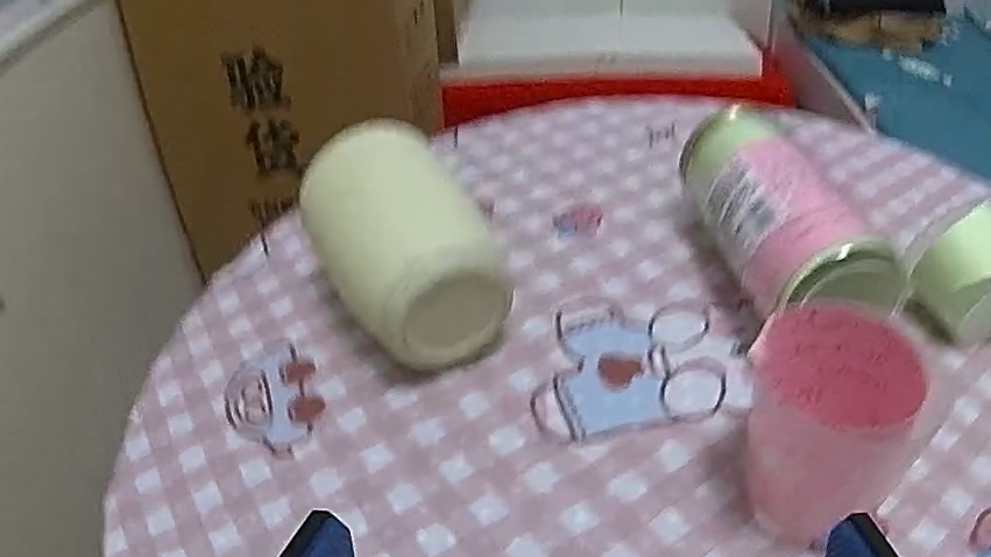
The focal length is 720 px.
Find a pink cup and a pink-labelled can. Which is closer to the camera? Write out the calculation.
Pink cup: pixel (836, 414), depth ≈ 22.1 cm
Pink-labelled can: pixel (785, 230), depth ≈ 29.9 cm
Compare the depths: 22.1 < 29.9
Answer: pink cup
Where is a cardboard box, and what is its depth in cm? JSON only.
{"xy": [274, 8], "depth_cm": 88.5}
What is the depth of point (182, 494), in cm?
26.5
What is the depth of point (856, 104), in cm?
124.9
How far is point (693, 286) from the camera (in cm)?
36.5
